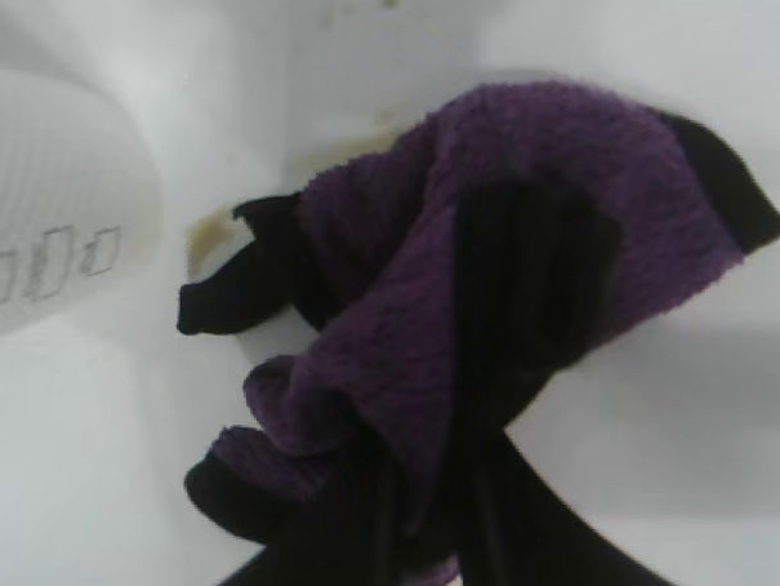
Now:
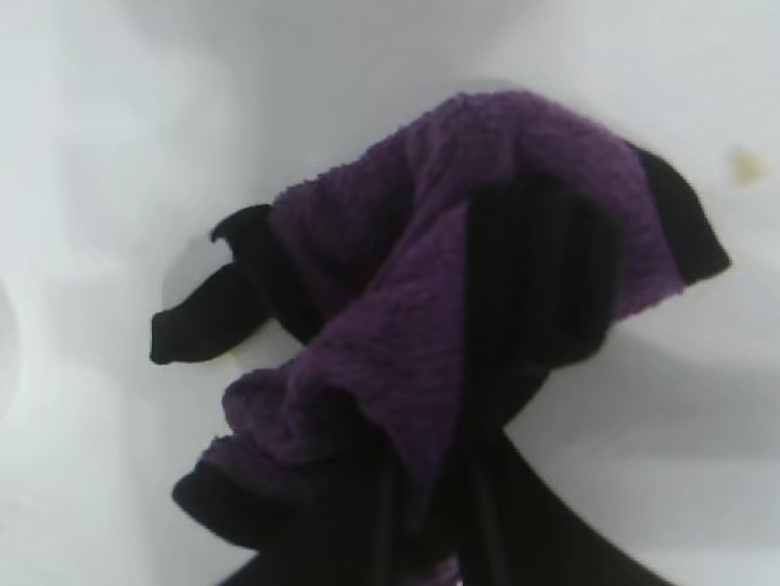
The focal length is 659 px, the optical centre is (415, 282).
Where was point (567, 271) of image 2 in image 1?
moved
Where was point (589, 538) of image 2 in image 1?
on the gripper
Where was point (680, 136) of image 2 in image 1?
out of view
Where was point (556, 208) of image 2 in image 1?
moved
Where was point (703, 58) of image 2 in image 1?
out of view
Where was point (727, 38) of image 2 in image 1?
out of view
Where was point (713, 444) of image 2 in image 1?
out of view
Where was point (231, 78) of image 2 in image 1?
out of view
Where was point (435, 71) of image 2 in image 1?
out of view
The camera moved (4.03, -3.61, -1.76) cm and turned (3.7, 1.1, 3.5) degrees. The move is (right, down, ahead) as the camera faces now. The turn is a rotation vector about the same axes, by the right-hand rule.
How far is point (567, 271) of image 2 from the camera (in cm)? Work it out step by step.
Same point in image 1: it moved, so can't triangulate
Depth ≈ 10.8 cm
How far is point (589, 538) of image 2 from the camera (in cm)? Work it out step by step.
Same point in image 1: it moves with the camera, so can't triangulate
Depth ≈ 7.3 cm
